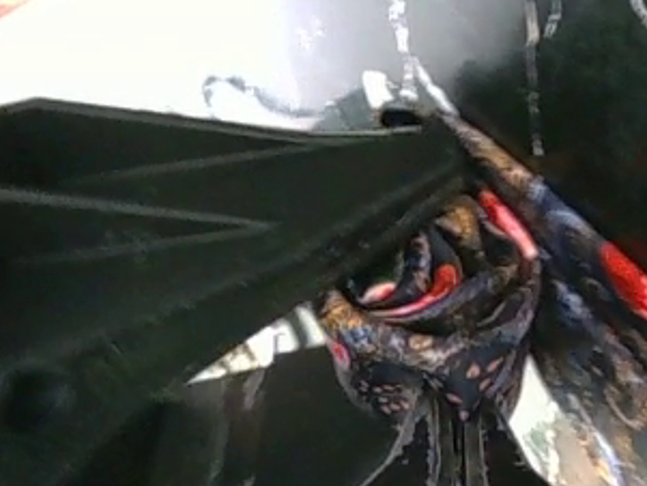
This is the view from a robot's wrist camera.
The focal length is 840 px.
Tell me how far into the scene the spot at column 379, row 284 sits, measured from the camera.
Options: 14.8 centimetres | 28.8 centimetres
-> 14.8 centimetres
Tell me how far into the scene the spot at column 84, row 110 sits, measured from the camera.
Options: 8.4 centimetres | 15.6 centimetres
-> 15.6 centimetres
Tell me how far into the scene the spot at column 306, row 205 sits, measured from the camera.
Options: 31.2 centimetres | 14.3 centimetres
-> 14.3 centimetres
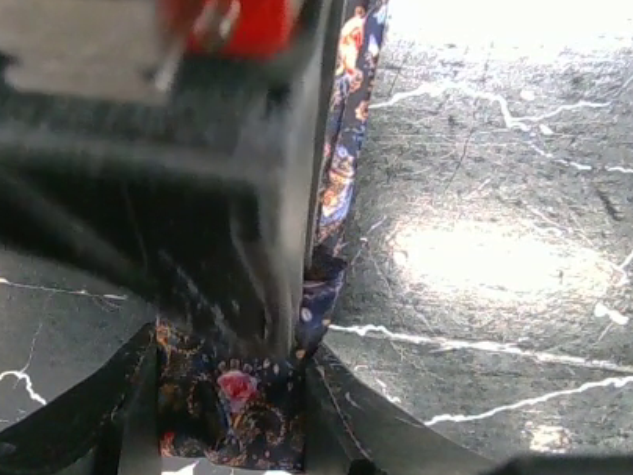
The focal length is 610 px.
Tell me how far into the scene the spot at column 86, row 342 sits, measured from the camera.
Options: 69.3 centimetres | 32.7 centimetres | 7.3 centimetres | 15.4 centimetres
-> 15.4 centimetres
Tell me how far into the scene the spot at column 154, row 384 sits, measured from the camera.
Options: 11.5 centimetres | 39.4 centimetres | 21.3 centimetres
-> 11.5 centimetres
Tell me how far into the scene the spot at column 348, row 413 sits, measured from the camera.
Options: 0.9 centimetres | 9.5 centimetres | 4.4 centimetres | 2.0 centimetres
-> 9.5 centimetres
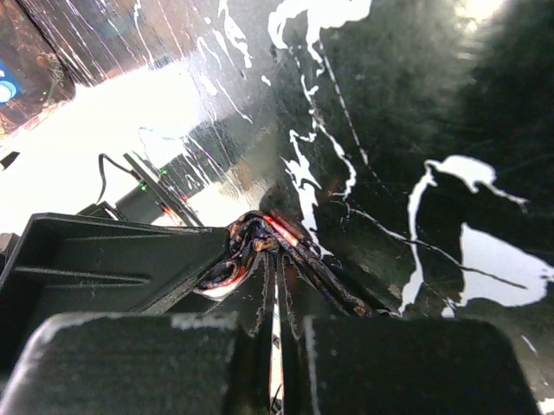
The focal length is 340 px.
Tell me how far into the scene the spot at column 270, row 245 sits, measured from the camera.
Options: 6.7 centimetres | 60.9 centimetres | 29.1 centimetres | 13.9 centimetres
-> 13.9 centimetres
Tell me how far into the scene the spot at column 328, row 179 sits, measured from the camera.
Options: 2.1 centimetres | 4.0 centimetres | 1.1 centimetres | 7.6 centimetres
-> 7.6 centimetres
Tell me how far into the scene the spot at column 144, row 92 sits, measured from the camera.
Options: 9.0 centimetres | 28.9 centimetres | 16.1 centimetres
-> 16.1 centimetres
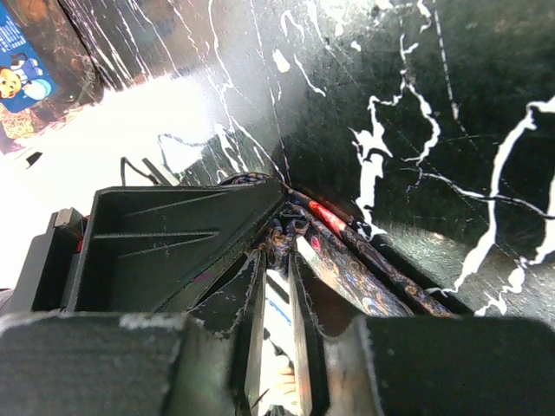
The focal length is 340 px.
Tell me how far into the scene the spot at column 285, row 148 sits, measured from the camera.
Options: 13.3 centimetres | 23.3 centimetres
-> 13.3 centimetres
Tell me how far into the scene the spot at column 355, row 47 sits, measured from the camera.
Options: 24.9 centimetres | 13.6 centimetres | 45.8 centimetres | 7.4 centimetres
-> 7.4 centimetres
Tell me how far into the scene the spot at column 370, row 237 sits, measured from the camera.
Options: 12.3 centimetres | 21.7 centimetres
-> 12.3 centimetres
